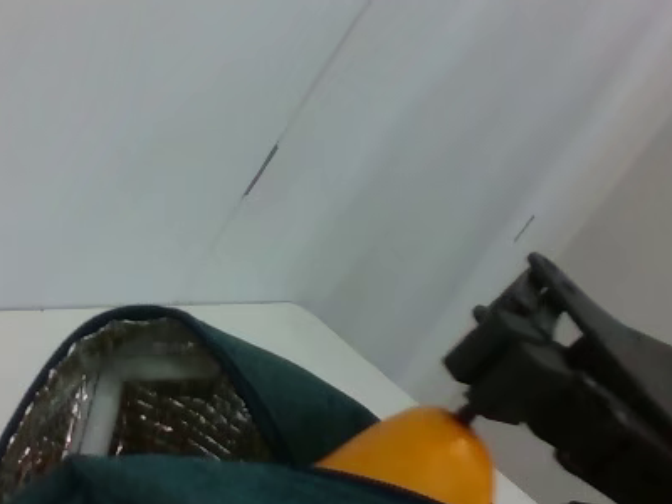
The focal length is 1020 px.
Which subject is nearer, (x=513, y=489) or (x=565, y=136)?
(x=513, y=489)

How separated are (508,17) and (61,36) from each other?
1.697 feet

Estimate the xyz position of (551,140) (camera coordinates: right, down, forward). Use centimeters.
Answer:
(26.1, -13.5, 128.8)

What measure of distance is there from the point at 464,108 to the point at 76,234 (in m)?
0.475

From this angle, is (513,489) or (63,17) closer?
(63,17)

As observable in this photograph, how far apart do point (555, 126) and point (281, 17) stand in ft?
2.253

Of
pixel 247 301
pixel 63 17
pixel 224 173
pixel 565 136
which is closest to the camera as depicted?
pixel 63 17

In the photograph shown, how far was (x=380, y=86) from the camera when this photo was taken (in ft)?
2.648

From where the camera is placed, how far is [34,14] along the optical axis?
472 millimetres

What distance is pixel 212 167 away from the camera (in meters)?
0.684

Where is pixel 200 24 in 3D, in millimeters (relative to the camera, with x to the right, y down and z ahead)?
(-76, -127, 575)

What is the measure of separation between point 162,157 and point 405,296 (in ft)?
2.106

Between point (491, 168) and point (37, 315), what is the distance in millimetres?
658

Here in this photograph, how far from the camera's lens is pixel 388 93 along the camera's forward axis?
0.825 metres

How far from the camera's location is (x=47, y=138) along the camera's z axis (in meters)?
0.534

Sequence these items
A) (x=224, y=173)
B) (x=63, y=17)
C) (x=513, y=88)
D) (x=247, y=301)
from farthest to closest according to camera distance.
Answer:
1. (x=513, y=88)
2. (x=247, y=301)
3. (x=224, y=173)
4. (x=63, y=17)

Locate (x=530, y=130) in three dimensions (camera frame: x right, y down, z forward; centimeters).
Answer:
(21.5, -13.5, 118.1)

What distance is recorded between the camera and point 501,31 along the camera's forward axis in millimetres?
928

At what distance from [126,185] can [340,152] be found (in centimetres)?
24.6

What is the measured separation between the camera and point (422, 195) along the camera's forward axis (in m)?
1.049

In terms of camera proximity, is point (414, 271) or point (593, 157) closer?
point (414, 271)

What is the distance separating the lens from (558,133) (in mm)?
1286

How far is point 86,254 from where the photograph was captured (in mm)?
634
